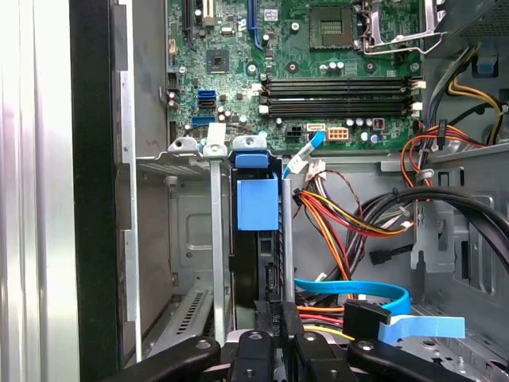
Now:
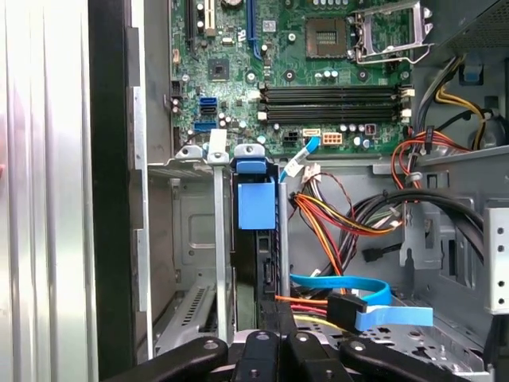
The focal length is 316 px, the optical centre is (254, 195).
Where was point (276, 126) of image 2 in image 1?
[278, 121]
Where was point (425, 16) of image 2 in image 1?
[438, 2]
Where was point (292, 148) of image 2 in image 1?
[295, 144]
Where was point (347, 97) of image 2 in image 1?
[353, 90]
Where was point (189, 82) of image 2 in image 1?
[186, 74]
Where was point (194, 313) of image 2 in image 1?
[191, 320]
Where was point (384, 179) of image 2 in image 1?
[393, 177]
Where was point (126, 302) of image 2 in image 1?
[111, 311]
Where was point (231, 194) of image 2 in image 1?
[229, 192]
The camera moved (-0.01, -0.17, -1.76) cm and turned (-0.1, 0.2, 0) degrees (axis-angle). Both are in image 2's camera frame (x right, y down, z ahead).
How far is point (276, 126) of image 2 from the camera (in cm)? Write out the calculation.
In image 1: (278, 121)
Lens distortion: small
Corrected for the turn = (278, 121) rotated by (0.1, -0.2, 0) degrees = (277, 120)
Disparity in y = 120 - 126 = -6 px, too small to triangulate
Estimated depth ~ 30.6 cm
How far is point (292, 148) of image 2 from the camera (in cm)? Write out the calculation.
In image 1: (295, 144)
Lens distortion: small
Corrected for the turn = (295, 144) rotated by (0.1, -0.2, 0) degrees = (294, 143)
Disparity in y = 143 - 148 = -5 px, too small to triangulate
Estimated depth ~ 31.8 cm
